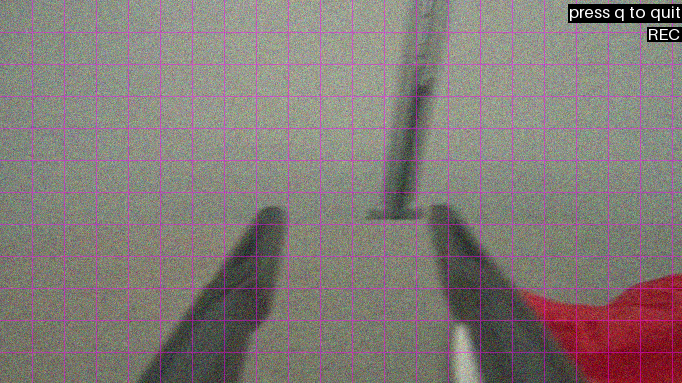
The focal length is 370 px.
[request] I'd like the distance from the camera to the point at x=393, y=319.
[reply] About 11.8 in.
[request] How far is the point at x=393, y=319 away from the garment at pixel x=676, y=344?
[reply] About 7.6 in.
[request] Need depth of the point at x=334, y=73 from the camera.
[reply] About 25.0 in.
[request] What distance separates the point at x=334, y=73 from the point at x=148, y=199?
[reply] About 17.0 in.
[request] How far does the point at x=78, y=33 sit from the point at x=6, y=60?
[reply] About 5.1 in.
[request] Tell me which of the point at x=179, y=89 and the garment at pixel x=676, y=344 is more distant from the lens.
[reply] The point at x=179, y=89.
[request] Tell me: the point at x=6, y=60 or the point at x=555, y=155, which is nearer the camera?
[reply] The point at x=6, y=60.
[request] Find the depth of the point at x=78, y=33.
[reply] About 22.9 in.
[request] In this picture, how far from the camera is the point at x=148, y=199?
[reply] About 28.3 in.
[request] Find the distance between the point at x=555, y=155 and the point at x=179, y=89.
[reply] About 29.2 in.
